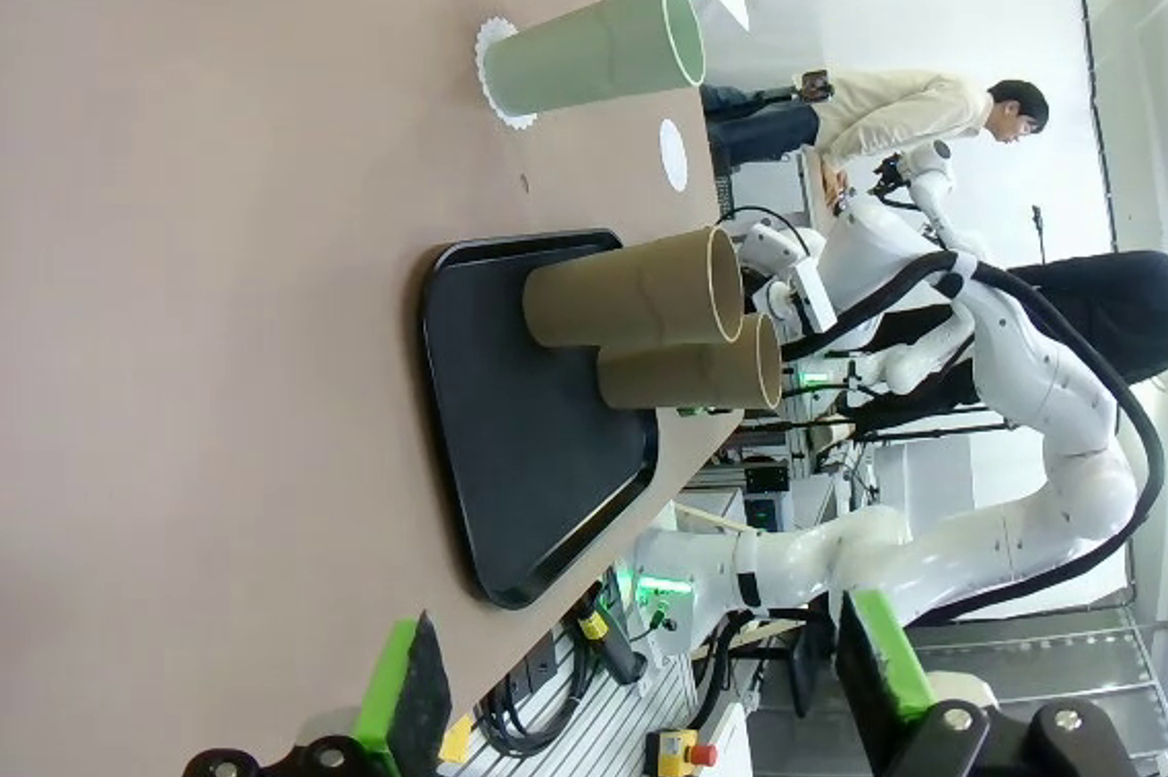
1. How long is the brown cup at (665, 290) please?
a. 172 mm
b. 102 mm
a
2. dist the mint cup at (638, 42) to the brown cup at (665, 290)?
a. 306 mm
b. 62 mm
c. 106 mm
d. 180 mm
d
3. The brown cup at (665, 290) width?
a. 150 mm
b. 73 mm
b
